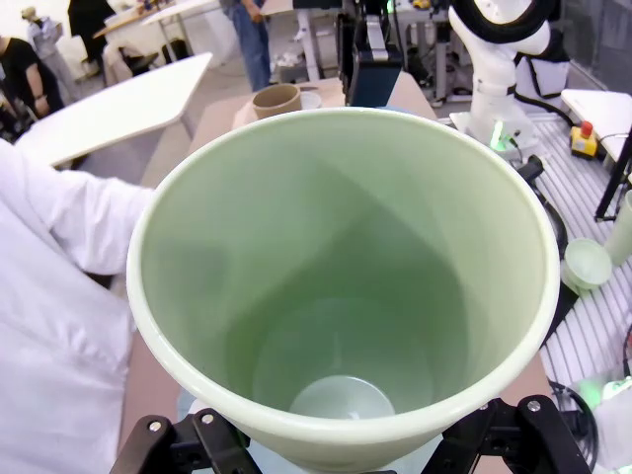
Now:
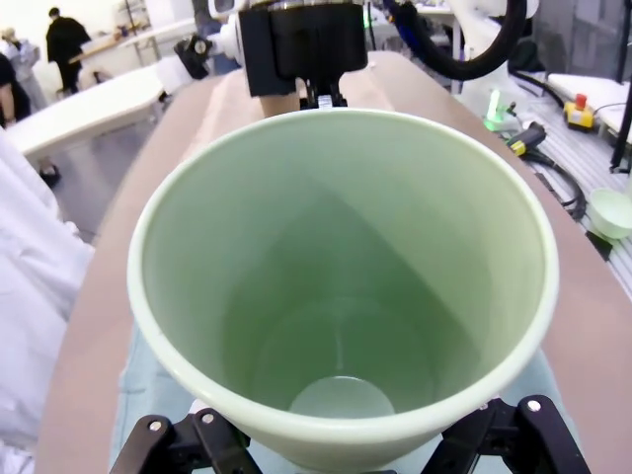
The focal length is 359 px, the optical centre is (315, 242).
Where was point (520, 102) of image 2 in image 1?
[525, 129]
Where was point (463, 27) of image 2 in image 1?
[473, 57]
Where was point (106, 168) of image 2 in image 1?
[135, 144]
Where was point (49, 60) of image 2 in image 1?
[73, 34]
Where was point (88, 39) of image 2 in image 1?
[111, 12]
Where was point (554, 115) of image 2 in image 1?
[561, 136]
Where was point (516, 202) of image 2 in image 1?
on the gripper
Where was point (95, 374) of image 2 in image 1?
[159, 401]
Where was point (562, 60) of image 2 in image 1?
[590, 43]
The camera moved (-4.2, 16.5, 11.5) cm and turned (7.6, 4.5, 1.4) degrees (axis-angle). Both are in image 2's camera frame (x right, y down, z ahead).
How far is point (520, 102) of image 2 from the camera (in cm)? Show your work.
Match in image 1: (525, 129)
Lens distortion: too large to triangulate
Depth ≈ 78.7 cm
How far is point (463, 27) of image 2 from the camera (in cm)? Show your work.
Match in image 1: (473, 57)
Lens distortion: too large to triangulate
Depth ≈ 71.1 cm
